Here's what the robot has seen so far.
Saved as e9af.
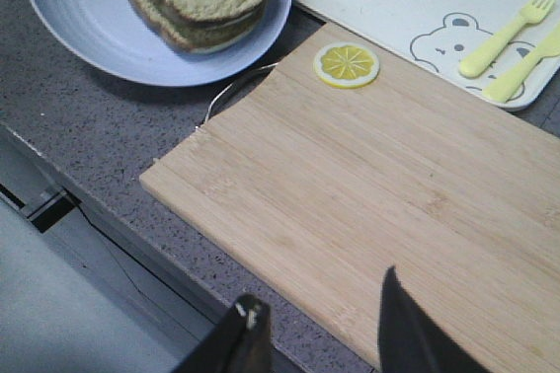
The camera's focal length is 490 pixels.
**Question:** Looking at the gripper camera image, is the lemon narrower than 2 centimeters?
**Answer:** No

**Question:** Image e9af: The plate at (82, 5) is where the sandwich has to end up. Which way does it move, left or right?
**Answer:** Left

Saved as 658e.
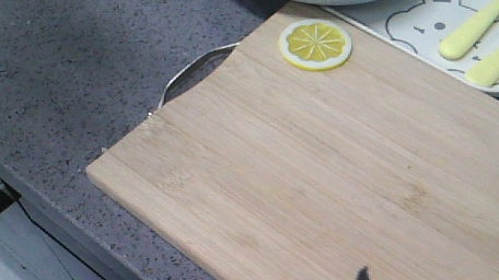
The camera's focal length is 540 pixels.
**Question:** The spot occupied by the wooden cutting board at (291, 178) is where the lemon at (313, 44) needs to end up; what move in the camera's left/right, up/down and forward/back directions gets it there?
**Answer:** Left 1.9 centimeters, down 10.9 centimeters and back 6.8 centimeters

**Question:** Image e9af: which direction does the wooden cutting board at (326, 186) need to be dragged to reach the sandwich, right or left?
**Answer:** Left

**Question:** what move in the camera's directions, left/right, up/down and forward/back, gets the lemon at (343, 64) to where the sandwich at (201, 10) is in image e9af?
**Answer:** Left 12.2 centimeters, up 4.1 centimeters and back 1.8 centimeters

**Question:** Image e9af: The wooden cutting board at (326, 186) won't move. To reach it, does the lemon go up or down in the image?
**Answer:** Down

